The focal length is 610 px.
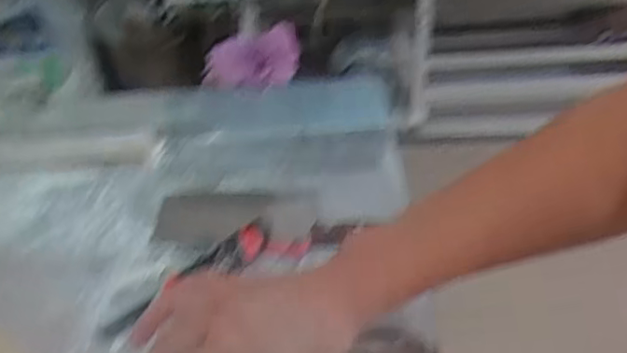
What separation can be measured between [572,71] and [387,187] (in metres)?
1.39

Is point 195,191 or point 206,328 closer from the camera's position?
point 206,328

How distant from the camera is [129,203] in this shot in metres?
0.83

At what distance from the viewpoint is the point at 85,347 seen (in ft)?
2.31

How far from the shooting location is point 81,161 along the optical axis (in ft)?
2.92

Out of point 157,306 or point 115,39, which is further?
point 115,39

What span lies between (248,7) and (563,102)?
1207 millimetres

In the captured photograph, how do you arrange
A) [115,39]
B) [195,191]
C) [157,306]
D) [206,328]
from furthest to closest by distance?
[115,39]
[195,191]
[157,306]
[206,328]

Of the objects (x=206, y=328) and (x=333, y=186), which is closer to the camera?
(x=206, y=328)

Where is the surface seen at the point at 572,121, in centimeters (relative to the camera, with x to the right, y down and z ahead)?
(16.0, -3.4, 38.1)

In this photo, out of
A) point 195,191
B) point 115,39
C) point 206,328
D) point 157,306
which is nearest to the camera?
point 206,328

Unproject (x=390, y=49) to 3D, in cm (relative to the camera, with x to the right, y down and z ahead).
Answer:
(23.7, -39.2, 189.0)

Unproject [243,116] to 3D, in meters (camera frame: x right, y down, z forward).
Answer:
(-0.104, -0.089, 0.908)

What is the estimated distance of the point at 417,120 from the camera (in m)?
2.10

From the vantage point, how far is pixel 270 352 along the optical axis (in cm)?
40.5

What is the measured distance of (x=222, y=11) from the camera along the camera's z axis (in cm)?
172.9

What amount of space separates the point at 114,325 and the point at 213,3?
1199 millimetres

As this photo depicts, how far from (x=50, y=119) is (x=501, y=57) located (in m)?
1.48

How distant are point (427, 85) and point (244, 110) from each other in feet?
4.00

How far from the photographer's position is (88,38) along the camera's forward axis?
6.456 feet

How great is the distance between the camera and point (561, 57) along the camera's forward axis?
1.94m

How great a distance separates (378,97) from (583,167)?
561 millimetres

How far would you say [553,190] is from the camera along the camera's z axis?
1.277 ft
